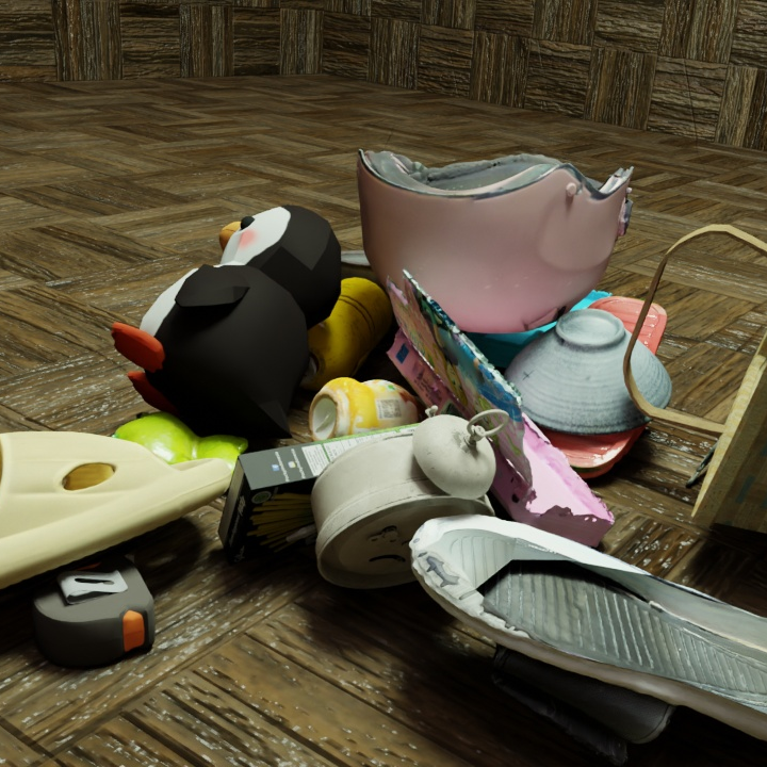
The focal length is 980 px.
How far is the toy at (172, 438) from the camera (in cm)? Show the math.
Edges: (121, 425), (235, 463)
Physical size ≈ 8.5 cm
Size in pixels = √((235 - 121)² + (463 - 425)²) = 120 px
Depth = focal length · physical size / size in pixels = 980 · 8.5 / 120 = 69.4 cm
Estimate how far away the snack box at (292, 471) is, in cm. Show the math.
Edges: (232, 477), (415, 427)
Physical size ≈ 12.0 cm
Size in pixels = √((415 - 232)² + (477 - 427)²) = 190 px
Depth = focal length · physical size / size in pixels = 980 · 12.0 / 190 = 61.9 cm
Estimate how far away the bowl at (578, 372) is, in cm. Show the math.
Edges: (538, 425), (641, 342)
Physical size ≈ 10.5 cm
Size in pixels = √((641 - 538)² + (425 - 342)²) = 132 px
Depth = focal length · physical size / size in pixels = 980 · 10.5 / 132 = 78.0 cm
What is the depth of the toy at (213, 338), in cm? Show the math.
Edges: (263, 210), (263, 441)
Physical size ≈ 17.8 cm
Size in pixels = 441 - 210 = 231 px
Depth = focal length · physical size / size in pixels = 980 · 17.8 / 231 = 75.5 cm
